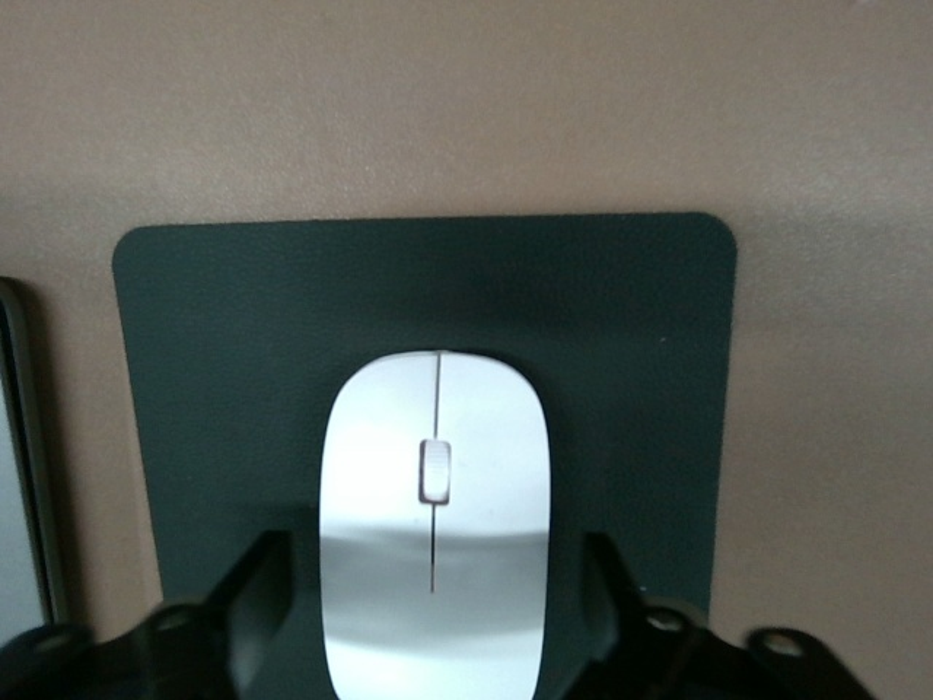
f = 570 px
How far is the mouse from where the fingertips are? Answer: approximately 3.6 cm
